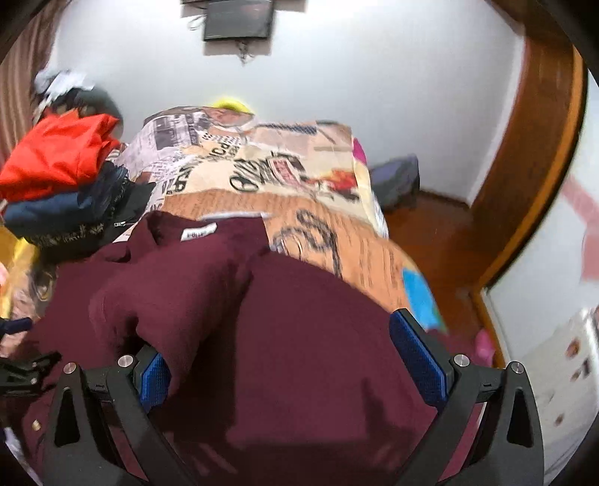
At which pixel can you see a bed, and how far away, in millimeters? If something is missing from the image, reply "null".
x=326, y=224, 318 millimetres
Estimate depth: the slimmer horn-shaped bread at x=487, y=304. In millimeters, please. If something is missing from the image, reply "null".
null
